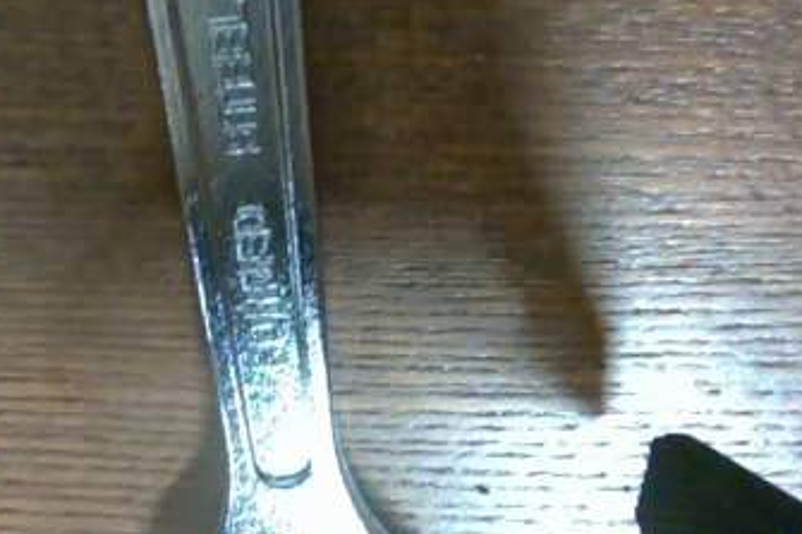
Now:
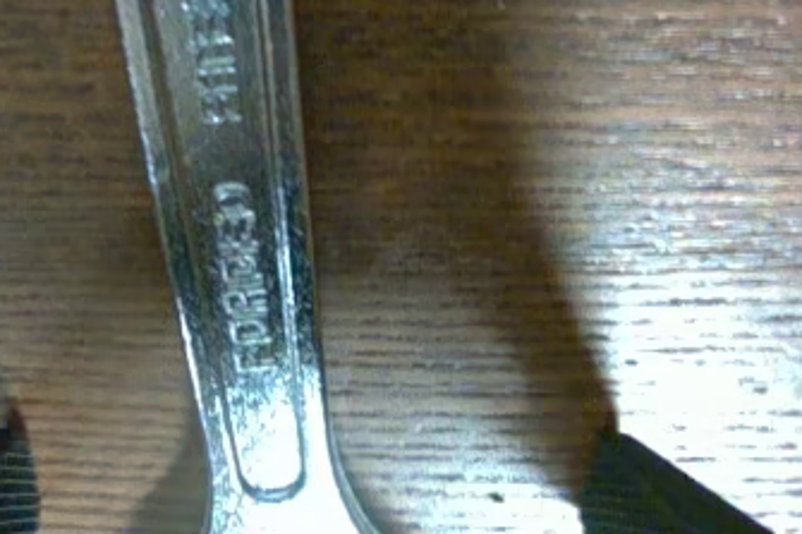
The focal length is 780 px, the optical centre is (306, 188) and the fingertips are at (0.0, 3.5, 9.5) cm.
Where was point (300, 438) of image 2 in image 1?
[308, 431]
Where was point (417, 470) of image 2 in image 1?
[411, 463]
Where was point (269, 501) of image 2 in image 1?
[280, 487]
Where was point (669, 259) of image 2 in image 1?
[629, 274]
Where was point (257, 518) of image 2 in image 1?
[269, 503]
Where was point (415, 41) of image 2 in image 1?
[407, 87]
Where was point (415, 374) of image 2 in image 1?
[409, 376]
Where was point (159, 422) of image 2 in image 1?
[182, 418]
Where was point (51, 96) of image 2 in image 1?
[97, 132]
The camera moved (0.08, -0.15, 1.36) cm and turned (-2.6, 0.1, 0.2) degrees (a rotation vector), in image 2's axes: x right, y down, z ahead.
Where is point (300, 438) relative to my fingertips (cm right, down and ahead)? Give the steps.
Same point in image 1: (308, 431)
Lens distortion: small
Without the rotation = (308, 431) rotated by (2.6, -0.1, -0.2) degrees = (307, 393)
Parallax in y = 393 − 438 = -45 px
Pixels from centre = 393 − 188 = 205 px
Depth = (focal length × move down − pixels from centre × move ahead) / parallax = (780 × (-0.15) − 205 × 1.36) / (-45) = (-117 − 278.8) / (-45) = -395.8 / (-45) = 8.8 cm
Right of the camera = (x − centre x) × depth / focal length = (300 − 306) × 8.8 / 780 = -0.1 cm
Down from the camera = (y − centre y) × depth / focal length = (438 − 188) × 8.8 / 780 = 2.8 cm
Offset = (right, down, depth) − fingertips = (-0.1, 2.8, 8.8) − (0.0, 3.5, 9.5) = (-0.1, -0.7, -0.7) cm
Between the fingers? yes
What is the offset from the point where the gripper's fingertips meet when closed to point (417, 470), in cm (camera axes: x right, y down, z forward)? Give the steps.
Same point in image 1: (411, 463)
Lens distortion: small
Without the rotation = (411, 463) rotated by (2.6, -0.1, -0.2) degrees = (409, 423)
Parallax in y = 423 − 470 = -47 px
Pixels from centre = 423 − 188 = 235 px
Depth = (focal length × move down − pixels from centre × move ahead) / parallax = (780 × (-0.15) − 235 × 1.36) / (-47) = (-117 − 319.6) / (-47) = -436.6 / (-47) = 9.3 cm
Right of the camera = (x − centre x) × depth / focal length = (417 − 306) × 9.3 / 780 = 1.3 cm
Down from the camera = (y − centre y) × depth / focal length = (470 − 188) × 9.3 / 780 = 3.4 cm
Offset = (right, down, depth) − fingertips = (1.3, 3.4, 9.3) − (0.0, 3.5, 9.5) = (1.3, -0.1, -0.2) cm
Between the fingers? yes
